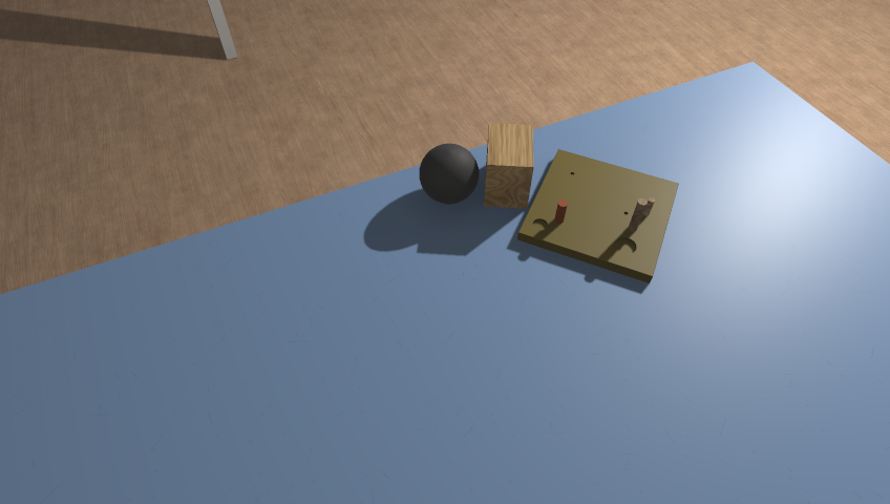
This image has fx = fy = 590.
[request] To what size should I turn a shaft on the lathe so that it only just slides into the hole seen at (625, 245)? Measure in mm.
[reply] 22
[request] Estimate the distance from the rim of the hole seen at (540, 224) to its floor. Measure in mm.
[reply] 4
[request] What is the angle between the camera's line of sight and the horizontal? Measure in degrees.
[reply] 52
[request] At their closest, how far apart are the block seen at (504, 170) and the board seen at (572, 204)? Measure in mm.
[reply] 5
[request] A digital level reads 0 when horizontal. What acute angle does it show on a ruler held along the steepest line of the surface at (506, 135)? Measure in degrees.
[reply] 0
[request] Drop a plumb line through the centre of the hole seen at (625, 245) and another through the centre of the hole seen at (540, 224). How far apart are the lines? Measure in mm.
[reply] 92
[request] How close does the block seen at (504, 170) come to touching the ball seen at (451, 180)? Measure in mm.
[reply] 8
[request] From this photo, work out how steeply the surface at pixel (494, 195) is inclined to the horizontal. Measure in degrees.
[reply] 90
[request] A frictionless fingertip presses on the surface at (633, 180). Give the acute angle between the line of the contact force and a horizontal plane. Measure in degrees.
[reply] 90
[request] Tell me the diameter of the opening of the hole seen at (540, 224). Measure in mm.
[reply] 17
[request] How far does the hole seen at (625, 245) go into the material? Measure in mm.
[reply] 4
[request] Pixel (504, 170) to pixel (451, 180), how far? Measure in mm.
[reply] 56
